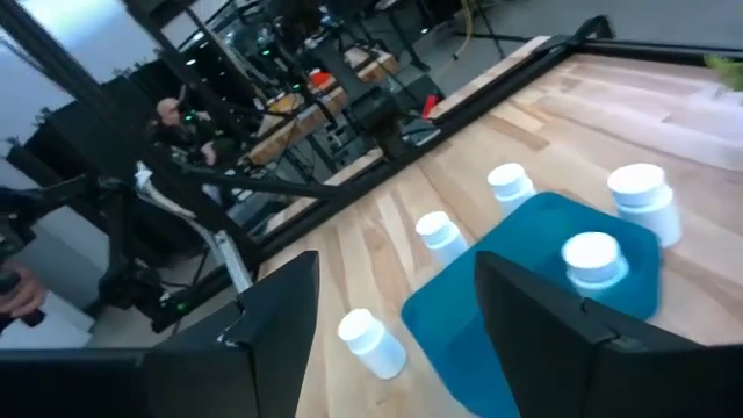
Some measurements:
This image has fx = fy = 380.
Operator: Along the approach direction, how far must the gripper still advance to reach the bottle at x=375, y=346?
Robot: about 19.8 centimeters
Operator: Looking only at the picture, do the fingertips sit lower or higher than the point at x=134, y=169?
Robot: lower
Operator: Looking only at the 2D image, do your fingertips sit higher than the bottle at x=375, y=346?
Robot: yes
